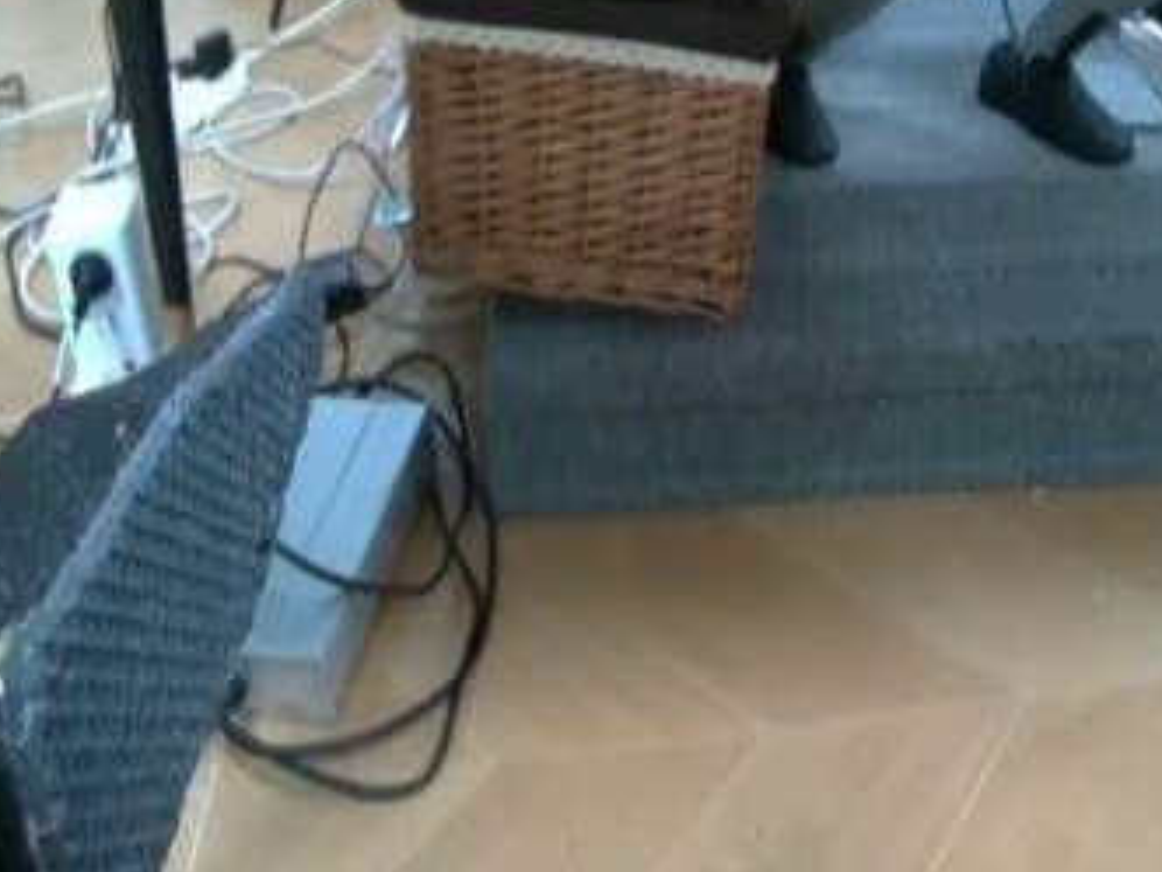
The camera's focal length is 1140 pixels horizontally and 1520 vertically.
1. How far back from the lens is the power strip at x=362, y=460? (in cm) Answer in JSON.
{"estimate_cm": 98.8}
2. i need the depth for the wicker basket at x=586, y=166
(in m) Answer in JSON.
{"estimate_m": 0.957}
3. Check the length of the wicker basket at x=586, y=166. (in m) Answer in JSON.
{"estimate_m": 0.291}
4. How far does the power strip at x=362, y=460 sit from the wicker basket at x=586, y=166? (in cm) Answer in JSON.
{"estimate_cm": 27.7}
